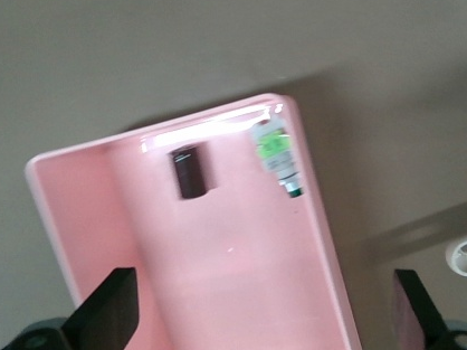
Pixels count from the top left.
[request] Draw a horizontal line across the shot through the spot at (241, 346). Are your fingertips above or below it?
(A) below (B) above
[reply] B
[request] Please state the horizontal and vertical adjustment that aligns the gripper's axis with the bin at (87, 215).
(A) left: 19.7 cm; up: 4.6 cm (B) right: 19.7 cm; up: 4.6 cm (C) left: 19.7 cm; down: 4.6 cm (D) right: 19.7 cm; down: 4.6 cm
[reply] C
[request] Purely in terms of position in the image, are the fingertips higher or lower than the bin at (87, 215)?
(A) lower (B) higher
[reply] A
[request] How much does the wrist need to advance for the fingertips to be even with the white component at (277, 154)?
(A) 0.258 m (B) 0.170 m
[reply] A
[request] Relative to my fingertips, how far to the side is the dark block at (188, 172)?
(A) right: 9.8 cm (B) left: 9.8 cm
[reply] B
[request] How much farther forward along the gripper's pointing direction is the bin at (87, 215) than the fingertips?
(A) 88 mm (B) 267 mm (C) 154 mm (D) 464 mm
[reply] B
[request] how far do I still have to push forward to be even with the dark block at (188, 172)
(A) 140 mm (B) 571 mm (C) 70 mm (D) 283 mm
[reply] D
